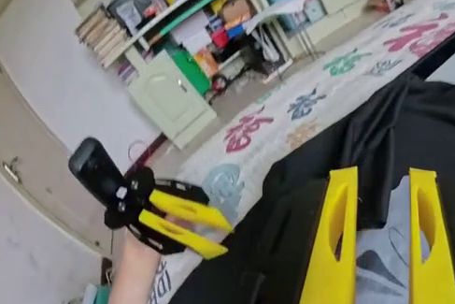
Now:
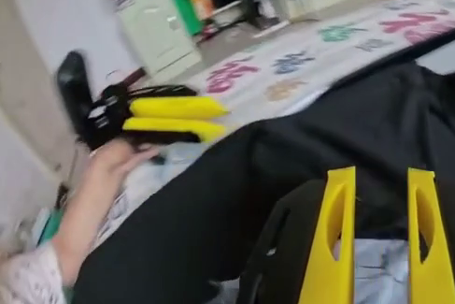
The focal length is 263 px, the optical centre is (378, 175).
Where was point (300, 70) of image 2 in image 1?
[315, 110]
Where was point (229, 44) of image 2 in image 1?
[241, 95]
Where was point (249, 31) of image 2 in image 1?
[257, 78]
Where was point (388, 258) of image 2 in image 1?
hidden
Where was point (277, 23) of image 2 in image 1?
[282, 64]
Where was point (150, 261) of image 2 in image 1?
out of view
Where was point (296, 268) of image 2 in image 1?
on the gripper
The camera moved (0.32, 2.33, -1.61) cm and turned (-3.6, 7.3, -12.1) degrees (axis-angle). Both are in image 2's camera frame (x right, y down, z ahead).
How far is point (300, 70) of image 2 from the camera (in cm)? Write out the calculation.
In image 1: (315, 110)
Lens distortion: too large to triangulate
Depth ≈ 51.0 cm
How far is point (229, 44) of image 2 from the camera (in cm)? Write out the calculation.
In image 1: (241, 95)
Lens distortion: too large to triangulate
Depth ≈ 200.9 cm
